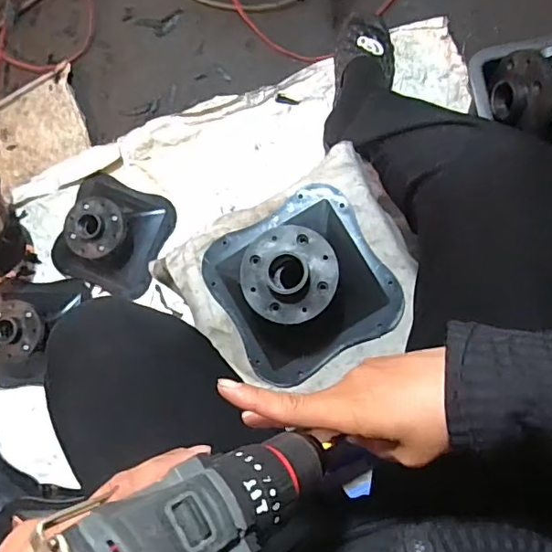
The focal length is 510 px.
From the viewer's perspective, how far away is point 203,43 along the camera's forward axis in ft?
2.989

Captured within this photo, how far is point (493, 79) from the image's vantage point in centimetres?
56.5

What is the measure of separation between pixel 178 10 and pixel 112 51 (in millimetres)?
138

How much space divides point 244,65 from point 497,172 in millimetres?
607

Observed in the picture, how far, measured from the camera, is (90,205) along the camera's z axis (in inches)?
32.32

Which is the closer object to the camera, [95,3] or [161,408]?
[161,408]

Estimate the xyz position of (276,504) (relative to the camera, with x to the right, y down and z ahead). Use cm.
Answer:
(0.0, 11.1, 24.7)

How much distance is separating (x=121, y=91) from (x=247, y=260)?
56.0 cm

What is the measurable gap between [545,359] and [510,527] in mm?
157

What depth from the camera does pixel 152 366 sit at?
0.543m

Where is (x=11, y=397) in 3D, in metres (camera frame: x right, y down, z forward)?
(-0.464, 0.213, 0.918)

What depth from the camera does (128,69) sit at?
0.922 meters

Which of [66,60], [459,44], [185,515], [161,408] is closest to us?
[185,515]

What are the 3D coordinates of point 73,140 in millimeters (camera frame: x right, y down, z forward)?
(-356, -239, 925)

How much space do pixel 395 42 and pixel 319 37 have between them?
12.9cm

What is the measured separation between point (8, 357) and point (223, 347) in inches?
17.00

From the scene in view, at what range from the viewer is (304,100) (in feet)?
2.831

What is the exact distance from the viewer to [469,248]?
42.7cm

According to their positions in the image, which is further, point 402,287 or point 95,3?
point 95,3

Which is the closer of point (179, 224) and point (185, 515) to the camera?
point (185, 515)

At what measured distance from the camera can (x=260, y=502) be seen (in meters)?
0.241

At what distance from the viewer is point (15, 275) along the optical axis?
35.83 inches

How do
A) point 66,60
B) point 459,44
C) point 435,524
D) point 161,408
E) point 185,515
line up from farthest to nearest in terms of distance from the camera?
1. point 66,60
2. point 459,44
3. point 161,408
4. point 435,524
5. point 185,515
